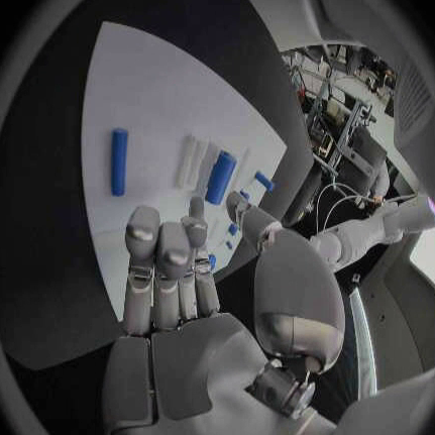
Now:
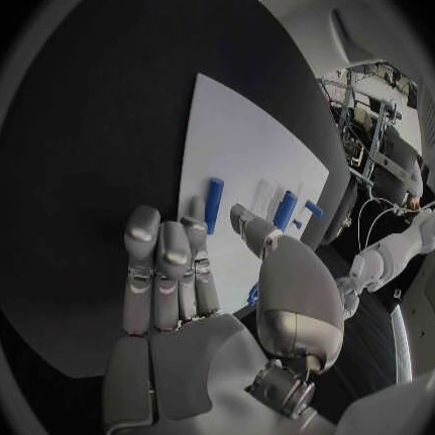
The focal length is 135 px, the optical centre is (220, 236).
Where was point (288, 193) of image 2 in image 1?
[223, 154]
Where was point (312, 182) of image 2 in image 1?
[264, 151]
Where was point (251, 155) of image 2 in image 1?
[172, 104]
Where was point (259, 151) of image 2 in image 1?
[184, 100]
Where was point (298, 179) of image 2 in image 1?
[243, 143]
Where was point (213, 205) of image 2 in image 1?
[116, 161]
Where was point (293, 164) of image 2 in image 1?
[235, 123]
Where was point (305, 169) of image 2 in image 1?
[253, 133]
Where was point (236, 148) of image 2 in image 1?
[149, 95]
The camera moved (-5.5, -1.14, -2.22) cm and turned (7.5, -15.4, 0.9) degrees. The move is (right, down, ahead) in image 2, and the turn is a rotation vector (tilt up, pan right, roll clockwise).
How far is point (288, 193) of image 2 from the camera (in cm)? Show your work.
In image 1: (223, 154)
Lens distortion: too large to triangulate
Estimated depth ~ 18.5 cm
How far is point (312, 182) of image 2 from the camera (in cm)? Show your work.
In image 1: (264, 151)
Lens distortion: too large to triangulate
Estimated depth ~ 25.7 cm
